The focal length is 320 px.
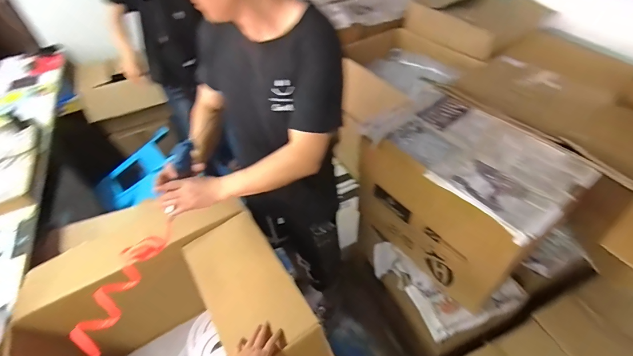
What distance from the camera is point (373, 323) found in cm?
150.7

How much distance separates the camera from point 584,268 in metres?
1.140

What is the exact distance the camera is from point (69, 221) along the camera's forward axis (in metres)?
1.299

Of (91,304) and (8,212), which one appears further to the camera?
(8,212)

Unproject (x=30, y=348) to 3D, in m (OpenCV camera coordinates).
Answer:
(-0.711, 0.425, 0.804)

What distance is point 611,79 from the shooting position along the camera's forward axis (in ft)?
3.527

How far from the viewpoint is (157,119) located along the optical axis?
219.1 cm

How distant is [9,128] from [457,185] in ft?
6.089

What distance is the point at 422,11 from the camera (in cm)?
146.5

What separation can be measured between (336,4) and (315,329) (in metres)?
1.542

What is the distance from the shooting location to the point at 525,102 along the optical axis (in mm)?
1127

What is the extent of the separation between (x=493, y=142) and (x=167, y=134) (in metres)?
1.763

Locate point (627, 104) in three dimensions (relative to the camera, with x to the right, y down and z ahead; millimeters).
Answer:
(980, -232, 1021)

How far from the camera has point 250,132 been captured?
0.903 metres

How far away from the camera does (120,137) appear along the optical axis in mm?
2224

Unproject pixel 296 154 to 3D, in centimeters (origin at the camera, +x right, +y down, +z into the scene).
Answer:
(-4.5, -5.1, 72.0)

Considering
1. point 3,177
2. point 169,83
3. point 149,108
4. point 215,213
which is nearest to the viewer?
point 215,213

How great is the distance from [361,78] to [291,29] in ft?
1.118

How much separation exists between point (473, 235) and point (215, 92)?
81.1cm

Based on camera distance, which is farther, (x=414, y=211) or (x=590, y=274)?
(x=590, y=274)

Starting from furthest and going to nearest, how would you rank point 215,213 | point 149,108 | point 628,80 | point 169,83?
point 149,108
point 169,83
point 628,80
point 215,213

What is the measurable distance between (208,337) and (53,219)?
2.617 feet

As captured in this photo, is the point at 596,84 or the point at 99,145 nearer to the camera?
the point at 596,84
